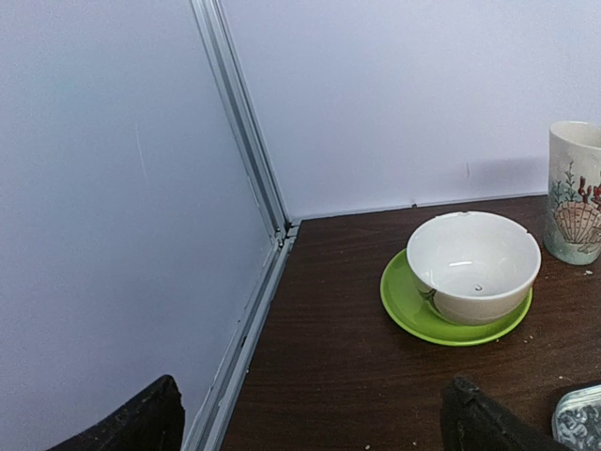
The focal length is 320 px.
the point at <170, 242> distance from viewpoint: 28.2 centimetres.
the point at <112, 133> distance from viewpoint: 21.6 centimetres.
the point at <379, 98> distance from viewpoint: 40.5 centimetres.
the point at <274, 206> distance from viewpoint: 50.7 centimetres.
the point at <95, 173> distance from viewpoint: 20.0 centimetres.
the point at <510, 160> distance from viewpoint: 40.7 centimetres.
